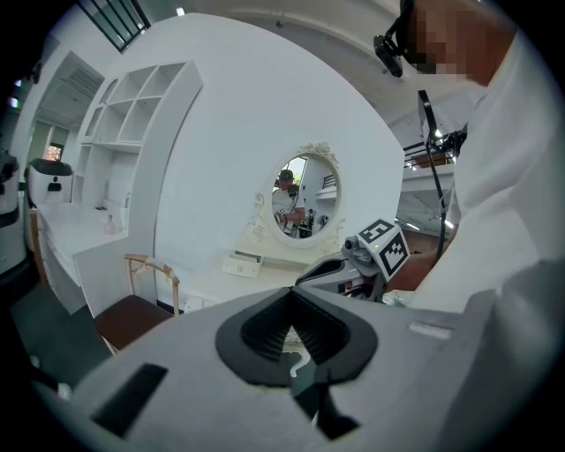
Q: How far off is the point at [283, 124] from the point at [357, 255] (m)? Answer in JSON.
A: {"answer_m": 1.012}
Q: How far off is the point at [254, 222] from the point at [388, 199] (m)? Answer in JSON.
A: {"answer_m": 1.276}
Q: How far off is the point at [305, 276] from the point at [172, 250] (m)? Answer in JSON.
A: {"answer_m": 1.116}
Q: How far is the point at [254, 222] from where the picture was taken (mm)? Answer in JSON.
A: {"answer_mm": 889}
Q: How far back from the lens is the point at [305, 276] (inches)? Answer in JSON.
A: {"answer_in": 8.9}
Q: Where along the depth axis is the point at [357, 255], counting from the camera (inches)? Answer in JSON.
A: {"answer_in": 8.3}
